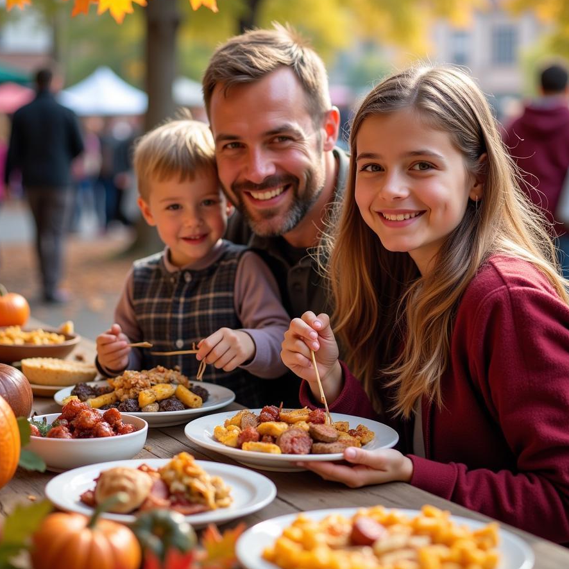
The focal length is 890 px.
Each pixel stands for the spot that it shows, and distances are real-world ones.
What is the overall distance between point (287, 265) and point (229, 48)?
0.82 m

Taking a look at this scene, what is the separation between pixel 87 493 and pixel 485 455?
98 centimetres

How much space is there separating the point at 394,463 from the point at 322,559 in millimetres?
566

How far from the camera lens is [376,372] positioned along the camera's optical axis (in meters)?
2.73

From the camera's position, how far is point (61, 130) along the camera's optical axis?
9.83m

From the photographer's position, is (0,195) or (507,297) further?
(0,195)

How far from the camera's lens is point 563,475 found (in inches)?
74.4

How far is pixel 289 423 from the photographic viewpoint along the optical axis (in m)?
2.19

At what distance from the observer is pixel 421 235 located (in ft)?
7.61

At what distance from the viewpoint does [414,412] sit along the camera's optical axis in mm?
2518

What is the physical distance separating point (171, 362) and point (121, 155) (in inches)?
531

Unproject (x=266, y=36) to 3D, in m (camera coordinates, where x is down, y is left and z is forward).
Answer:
(-0.90, 0.07, 3.22)

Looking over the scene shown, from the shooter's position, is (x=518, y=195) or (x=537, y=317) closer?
(x=537, y=317)

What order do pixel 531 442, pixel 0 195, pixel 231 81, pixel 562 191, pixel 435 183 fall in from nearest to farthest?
1. pixel 531 442
2. pixel 435 183
3. pixel 231 81
4. pixel 562 191
5. pixel 0 195

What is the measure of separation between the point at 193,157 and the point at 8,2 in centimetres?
85

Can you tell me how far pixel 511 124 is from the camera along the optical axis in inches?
281

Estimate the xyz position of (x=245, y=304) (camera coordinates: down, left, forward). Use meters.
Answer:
(0.07, 0.14, 3.15)

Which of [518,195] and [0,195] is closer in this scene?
[518,195]

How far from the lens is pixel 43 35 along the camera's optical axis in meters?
39.6

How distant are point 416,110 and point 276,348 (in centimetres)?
95

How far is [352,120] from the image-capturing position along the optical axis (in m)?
2.56

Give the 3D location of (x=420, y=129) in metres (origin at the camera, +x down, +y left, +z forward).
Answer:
(-0.40, -0.35, 2.30)

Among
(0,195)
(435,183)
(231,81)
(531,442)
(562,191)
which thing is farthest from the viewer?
(0,195)
